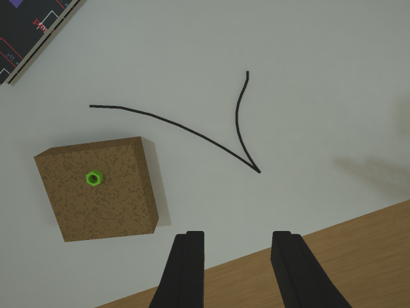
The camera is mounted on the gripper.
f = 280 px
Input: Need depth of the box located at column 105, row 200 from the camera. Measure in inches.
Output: Depth: 13.3 in.
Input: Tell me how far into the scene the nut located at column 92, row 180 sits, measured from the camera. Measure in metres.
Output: The camera is 0.325 m from the nut located at column 92, row 180.
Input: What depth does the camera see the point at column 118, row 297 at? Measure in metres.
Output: Close to 0.437 m.
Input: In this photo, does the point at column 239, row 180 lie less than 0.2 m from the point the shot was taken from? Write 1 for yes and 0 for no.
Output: 0
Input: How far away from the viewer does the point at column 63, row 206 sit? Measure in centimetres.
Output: Maybe 34.3 cm.
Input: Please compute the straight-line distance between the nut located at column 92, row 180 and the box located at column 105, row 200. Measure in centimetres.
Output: Around 3.1 cm, point to point.
